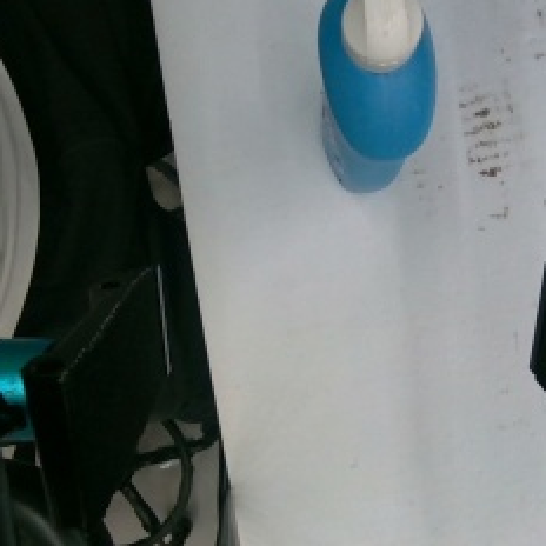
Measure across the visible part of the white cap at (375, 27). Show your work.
Actual size ~ 3.2 cm
Edges: (342, 27), (422, 27)
Size in the image = 422 - 342 = 80 px
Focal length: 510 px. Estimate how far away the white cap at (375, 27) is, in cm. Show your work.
Depth = focal length * actual size / size in the image = 510 * 3.2 / 80 = 20.4 cm
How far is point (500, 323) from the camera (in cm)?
39.1
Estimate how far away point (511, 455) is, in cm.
39.3
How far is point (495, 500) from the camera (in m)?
0.395
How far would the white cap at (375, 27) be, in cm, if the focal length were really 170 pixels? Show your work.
Depth = focal length * actual size / size in the image = 170 * 3.2 / 80 = 6.8 cm
